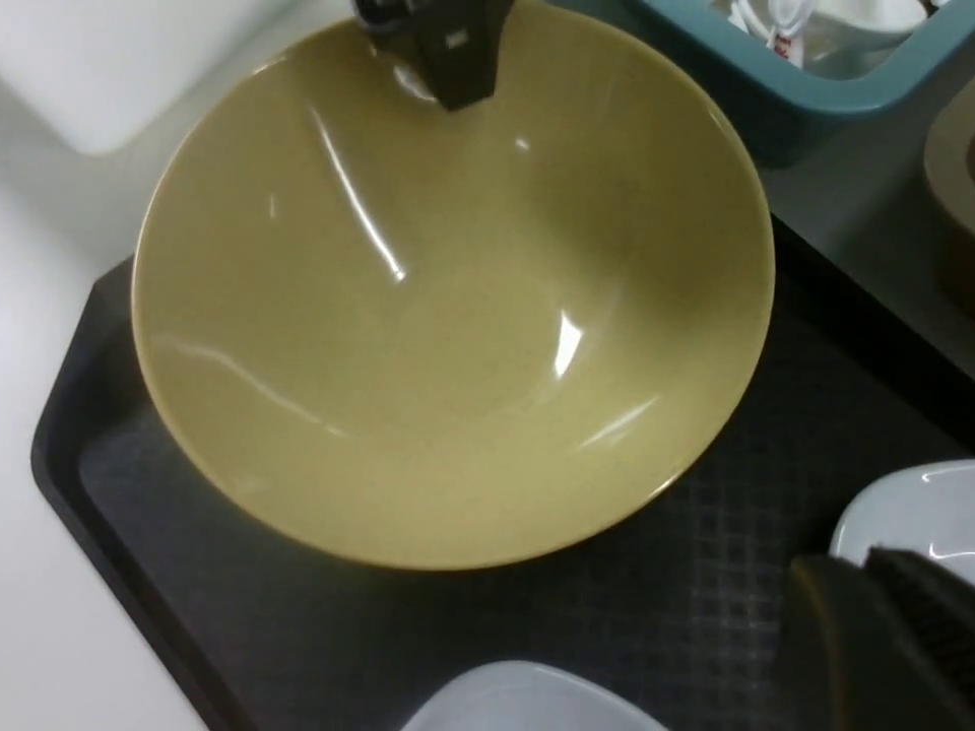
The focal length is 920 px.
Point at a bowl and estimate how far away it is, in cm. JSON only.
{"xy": [455, 292], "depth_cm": 38.2}
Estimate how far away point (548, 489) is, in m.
0.32
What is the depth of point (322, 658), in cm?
35.0
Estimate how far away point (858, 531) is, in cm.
33.6
